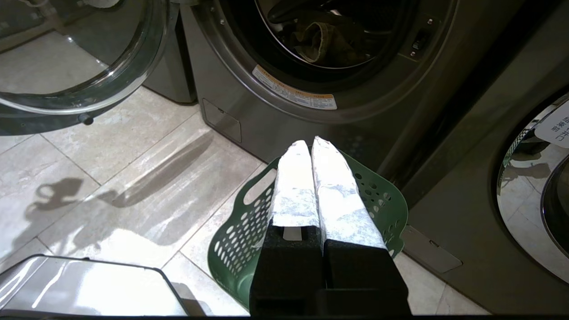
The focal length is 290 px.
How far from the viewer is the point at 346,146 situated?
718 mm

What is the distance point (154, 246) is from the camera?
0.821 meters

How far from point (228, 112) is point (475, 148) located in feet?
2.196

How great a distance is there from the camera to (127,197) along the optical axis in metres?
0.897

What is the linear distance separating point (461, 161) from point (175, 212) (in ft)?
2.515

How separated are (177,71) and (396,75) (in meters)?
0.746

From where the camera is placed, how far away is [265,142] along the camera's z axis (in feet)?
2.971

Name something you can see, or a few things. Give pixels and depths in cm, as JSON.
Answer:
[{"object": "pale tiled floor", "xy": [110, 178], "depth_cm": 92.9}, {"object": "laundry basket", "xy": [240, 241], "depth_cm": 66.4}, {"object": "clothes", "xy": [318, 38], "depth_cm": 72.9}]

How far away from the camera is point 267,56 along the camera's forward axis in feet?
2.479

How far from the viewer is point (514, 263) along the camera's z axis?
24.96 inches

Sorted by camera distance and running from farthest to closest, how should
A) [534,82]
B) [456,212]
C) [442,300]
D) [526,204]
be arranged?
[442,300], [456,212], [526,204], [534,82]

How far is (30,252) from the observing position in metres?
0.783

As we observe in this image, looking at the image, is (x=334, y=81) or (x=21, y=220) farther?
(x=21, y=220)

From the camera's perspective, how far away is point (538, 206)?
51.7 cm

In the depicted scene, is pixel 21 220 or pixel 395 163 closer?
pixel 395 163

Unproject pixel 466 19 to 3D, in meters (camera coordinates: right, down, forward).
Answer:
(0.268, -0.207, 0.422)

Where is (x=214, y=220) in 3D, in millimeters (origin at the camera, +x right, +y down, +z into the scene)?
(-214, 183, 881)

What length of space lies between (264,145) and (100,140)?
0.580 metres
